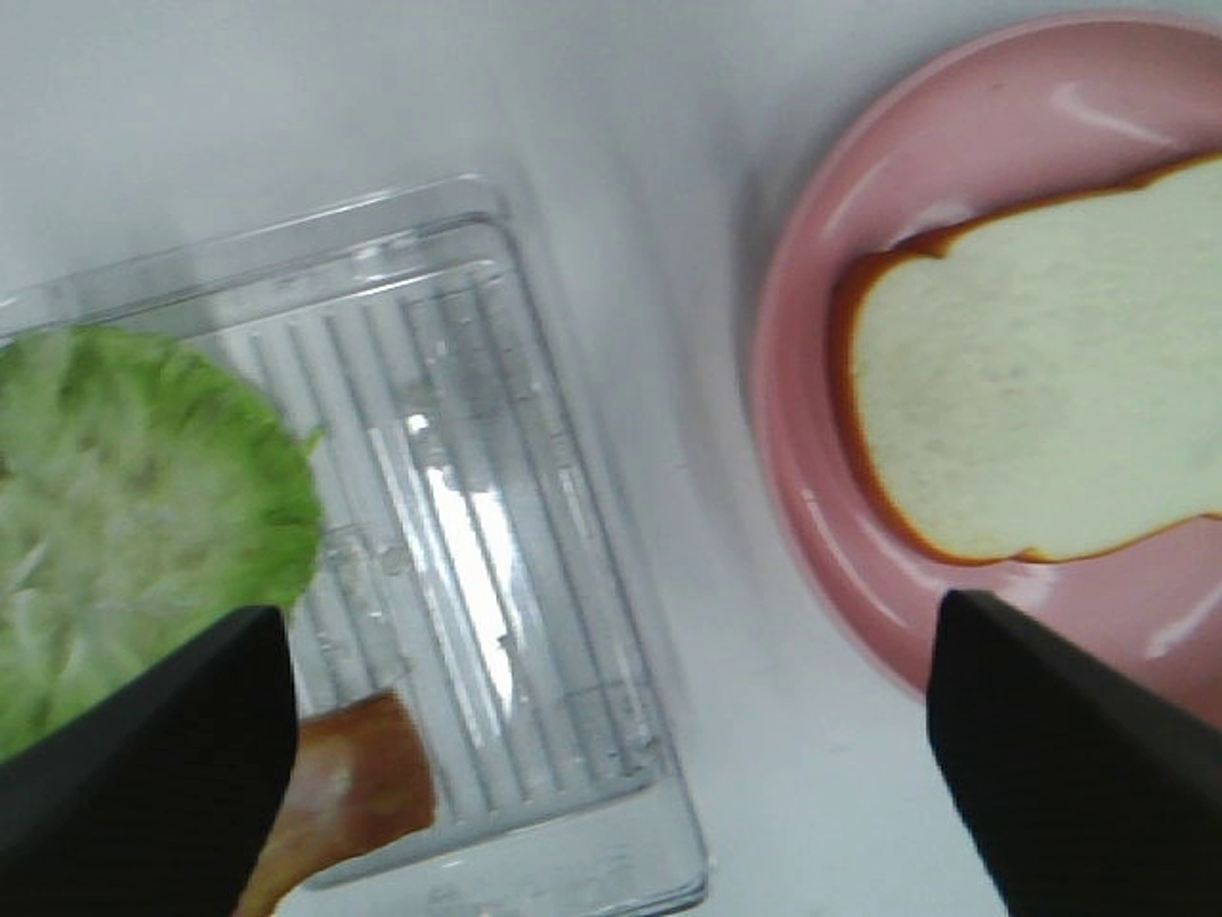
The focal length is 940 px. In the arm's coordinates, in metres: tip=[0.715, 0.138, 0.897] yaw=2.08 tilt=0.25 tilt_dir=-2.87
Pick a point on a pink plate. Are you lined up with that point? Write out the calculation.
Pink plate: at (1062, 104)
Spot straight below the gripper: (563, 456)
Offset right in the image ≈ 0.143 m
Offset up in the image ≈ 0.107 m
Image right, in the arm's axes = (cos(yaw), sin(yaw)) = (cos(2.08), sin(2.08)) = (-0.487, 0.873)
Image up, in the arm's axes = (-sin(yaw), cos(yaw)) = (-0.873, -0.487)
Move = offset right * image right + offset up * image up = 0.143 * (-0.487, 0.873) + 0.107 * (-0.873, -0.487) = (-0.163, 0.073) m
Target = tip + move = (0.715, 0.138) + (-0.163, 0.073) = (0.552, 0.211) m
Length of the move = sqrt((-0.163)^2 + 0.073^2) = 0.179 m
Lined up (within 0.02 m)? 0.179 >= 0.02, so no
